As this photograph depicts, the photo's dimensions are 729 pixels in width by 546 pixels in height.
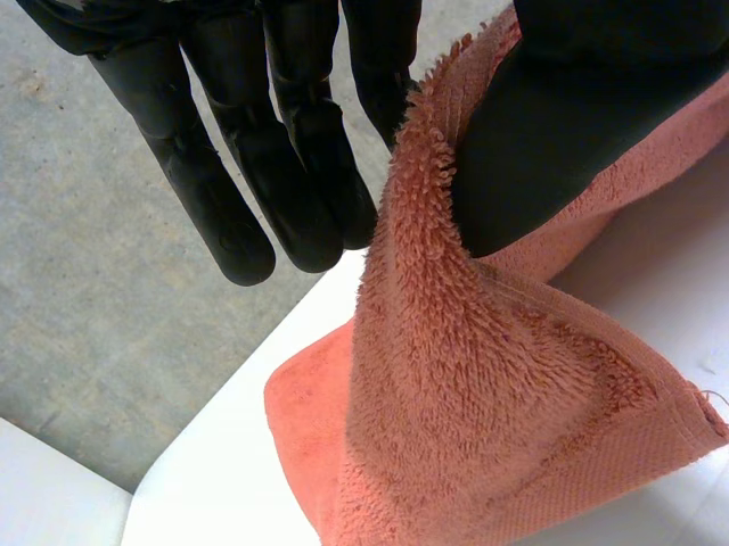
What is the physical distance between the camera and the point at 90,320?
1.833 ft

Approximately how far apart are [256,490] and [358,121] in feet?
1.645

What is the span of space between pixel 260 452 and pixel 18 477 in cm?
29.6

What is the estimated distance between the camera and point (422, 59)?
670mm

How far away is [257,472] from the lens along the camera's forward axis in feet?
1.199

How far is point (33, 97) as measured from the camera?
51.0 centimetres

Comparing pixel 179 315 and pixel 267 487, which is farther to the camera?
pixel 179 315

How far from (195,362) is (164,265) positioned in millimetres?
138

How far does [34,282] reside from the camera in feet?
1.749

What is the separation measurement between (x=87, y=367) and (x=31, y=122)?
301 mm

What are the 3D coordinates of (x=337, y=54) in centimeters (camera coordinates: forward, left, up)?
(62.5, 3.9, 31.3)

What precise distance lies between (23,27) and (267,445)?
0.534 meters

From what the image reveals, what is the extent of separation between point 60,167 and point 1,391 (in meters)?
0.280

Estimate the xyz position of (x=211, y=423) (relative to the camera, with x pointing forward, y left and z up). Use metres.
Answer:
(0.541, 0.188, -0.179)

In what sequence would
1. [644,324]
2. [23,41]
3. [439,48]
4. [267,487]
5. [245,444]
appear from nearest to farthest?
[644,324], [267,487], [245,444], [23,41], [439,48]

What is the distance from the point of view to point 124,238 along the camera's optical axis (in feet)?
1.839

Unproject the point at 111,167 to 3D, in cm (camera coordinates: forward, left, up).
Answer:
(54.6, 31.3, 13.5)

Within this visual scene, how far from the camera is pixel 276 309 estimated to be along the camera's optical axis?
639 millimetres

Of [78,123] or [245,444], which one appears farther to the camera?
[78,123]

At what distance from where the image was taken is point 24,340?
1.761 feet

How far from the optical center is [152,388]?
59.3 centimetres

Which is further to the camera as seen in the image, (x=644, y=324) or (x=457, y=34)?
(x=457, y=34)

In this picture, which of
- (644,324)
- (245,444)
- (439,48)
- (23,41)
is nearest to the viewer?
(644,324)
